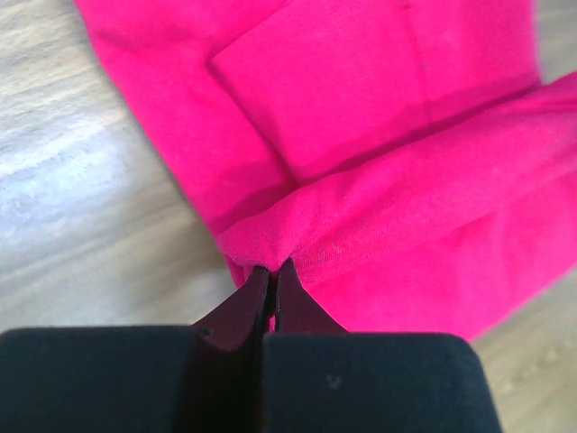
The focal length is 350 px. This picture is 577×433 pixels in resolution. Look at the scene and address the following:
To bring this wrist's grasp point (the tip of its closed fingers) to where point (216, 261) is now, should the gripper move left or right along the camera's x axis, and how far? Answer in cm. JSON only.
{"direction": "left", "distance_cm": 3.1}

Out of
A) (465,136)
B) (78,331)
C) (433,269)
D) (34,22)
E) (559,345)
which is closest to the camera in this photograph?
(78,331)

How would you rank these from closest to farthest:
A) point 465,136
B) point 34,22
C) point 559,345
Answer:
point 34,22 < point 465,136 < point 559,345

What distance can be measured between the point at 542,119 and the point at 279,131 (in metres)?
0.129

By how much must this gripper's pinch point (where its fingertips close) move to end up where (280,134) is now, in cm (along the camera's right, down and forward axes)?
(0.1, -5.6, 1.4)

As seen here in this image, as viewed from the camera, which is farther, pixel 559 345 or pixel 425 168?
pixel 559 345

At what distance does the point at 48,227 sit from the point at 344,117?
0.141 metres

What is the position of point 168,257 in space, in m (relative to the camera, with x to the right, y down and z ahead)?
(-0.058, 0.017, 0.167)

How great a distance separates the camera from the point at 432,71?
18.5 cm

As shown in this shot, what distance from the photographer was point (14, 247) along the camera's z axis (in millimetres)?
144

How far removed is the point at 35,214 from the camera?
0.144 meters

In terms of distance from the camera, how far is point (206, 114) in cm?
15.5

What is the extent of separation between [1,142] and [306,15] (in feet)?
0.443

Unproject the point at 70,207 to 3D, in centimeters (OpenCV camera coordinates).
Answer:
(-9.3, -0.6, 14.8)

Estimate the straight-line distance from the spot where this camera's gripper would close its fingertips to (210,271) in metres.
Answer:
0.045

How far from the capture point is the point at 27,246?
0.146 m

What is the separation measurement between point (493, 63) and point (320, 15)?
0.105 m

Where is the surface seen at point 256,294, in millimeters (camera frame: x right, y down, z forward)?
(-10, 21, 100)

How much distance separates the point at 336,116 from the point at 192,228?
8.8cm

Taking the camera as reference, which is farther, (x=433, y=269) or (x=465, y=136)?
(x=433, y=269)

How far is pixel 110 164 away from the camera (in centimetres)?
15.0

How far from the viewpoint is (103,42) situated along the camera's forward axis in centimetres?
13.3

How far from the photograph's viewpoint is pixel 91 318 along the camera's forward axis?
162 millimetres

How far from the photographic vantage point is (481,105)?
19.6cm

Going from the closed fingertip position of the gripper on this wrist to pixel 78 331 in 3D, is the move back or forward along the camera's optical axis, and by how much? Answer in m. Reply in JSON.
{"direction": "back", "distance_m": 0.116}

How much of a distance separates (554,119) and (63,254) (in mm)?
239

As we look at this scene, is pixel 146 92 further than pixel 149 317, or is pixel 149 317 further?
pixel 149 317
